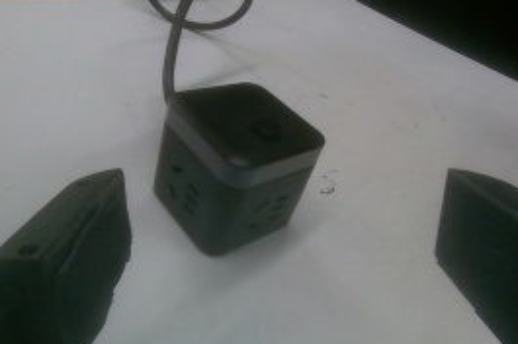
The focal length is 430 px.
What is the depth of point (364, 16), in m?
0.60
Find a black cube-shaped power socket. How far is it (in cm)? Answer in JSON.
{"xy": [241, 145], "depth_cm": 17.8}
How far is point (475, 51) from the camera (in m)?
0.68
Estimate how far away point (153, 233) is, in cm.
20.5
